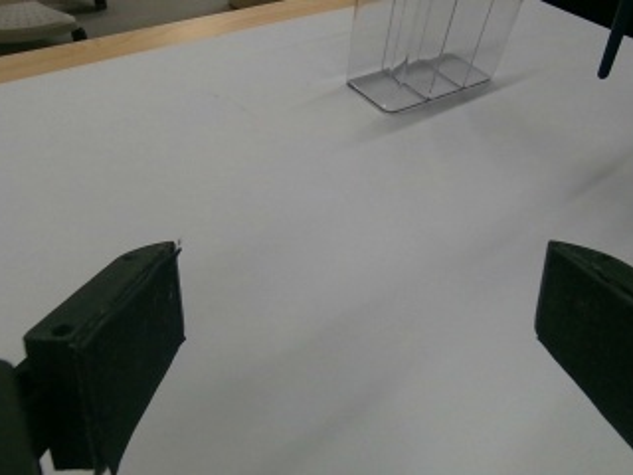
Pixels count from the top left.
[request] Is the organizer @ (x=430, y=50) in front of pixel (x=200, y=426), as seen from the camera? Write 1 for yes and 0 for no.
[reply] 0
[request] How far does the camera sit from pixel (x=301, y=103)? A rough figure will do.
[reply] 337 millimetres from the camera.
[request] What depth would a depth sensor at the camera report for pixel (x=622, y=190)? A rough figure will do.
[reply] The depth is 290 millimetres.
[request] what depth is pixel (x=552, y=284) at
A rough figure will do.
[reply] It's 90 millimetres away.
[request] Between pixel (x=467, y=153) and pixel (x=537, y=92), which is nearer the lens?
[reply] Pixel (x=467, y=153) is nearer the lens.
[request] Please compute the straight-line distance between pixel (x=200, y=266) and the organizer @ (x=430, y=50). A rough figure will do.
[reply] I get 223 millimetres.
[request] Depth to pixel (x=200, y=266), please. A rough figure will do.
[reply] Depth: 227 millimetres.
